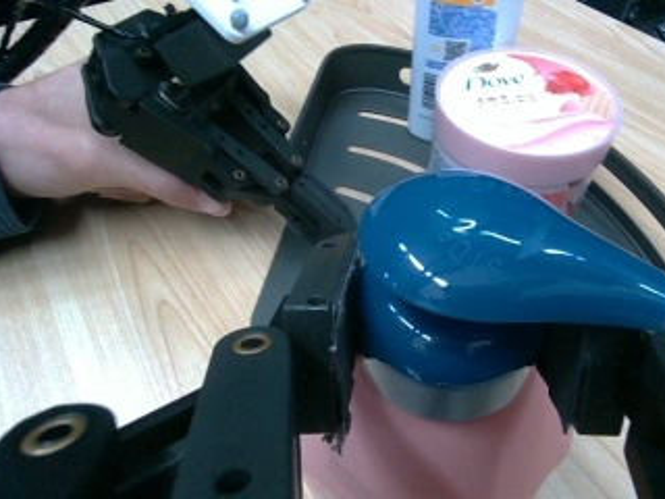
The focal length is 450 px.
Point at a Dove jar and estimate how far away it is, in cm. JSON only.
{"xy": [524, 107], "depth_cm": 22.8}
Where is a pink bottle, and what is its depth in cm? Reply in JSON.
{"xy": [447, 437], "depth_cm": 9.3}
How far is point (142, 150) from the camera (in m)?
0.201
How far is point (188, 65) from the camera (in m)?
0.180
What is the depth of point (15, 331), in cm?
22.2
